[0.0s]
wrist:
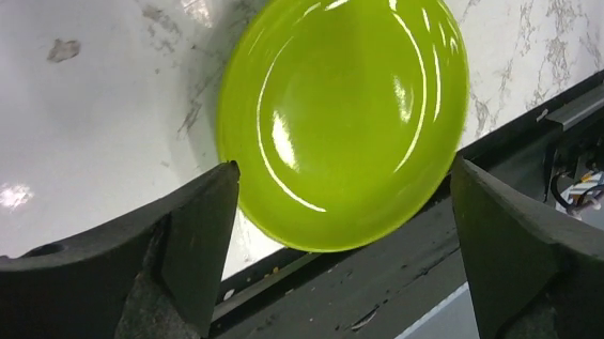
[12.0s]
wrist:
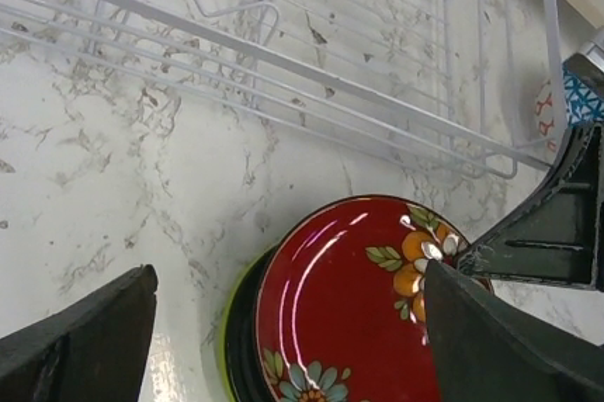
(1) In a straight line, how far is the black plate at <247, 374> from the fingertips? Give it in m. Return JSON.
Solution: {"estimate_m": 0.198}
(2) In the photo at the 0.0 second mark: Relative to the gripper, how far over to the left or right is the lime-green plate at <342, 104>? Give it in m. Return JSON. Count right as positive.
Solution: {"right_m": -0.001}
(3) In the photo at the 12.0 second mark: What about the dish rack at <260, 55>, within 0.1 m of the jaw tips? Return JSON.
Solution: {"estimate": false}
